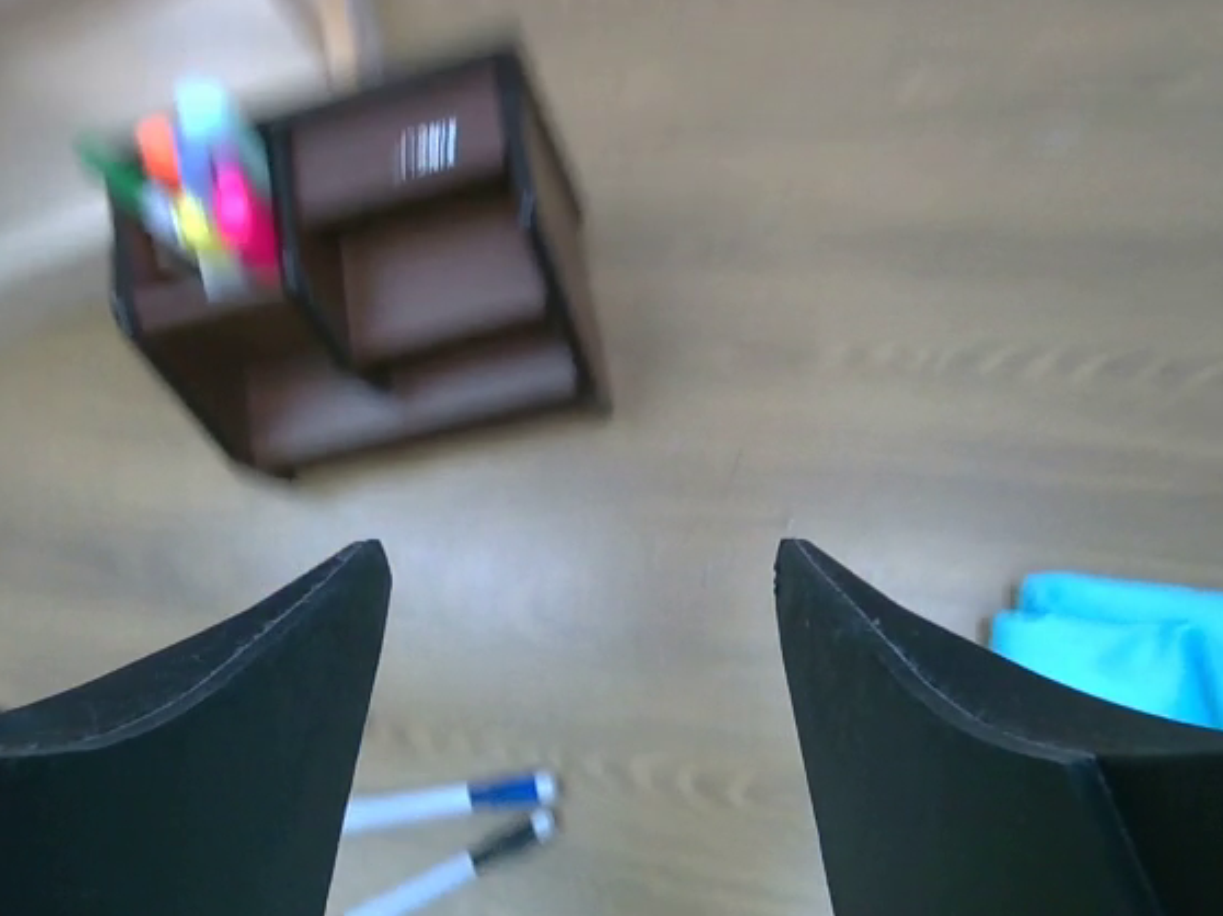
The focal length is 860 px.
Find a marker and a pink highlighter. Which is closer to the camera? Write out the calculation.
Marker: pixel (375, 914), depth: about 39.3 cm
Pink highlighter: pixel (244, 222), depth: about 33.4 cm
Depths: 33.4 < 39.3
Closer: pink highlighter
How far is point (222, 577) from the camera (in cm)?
46.0
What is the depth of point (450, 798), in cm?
39.9
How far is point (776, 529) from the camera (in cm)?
41.5
